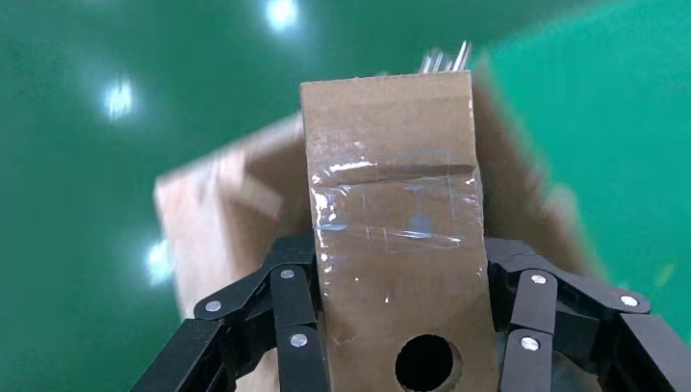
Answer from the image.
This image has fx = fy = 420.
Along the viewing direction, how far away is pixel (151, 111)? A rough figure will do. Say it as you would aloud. Sixty-seven centimetres.
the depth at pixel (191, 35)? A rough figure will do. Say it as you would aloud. Sixty-eight centimetres.
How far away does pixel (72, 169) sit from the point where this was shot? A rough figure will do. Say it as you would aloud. Sixty-eight centimetres.
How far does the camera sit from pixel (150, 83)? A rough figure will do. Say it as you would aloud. Sixty-eight centimetres.
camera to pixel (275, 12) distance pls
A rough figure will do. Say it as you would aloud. Sixty-six centimetres.
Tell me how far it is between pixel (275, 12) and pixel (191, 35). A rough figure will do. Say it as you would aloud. Fourteen centimetres.
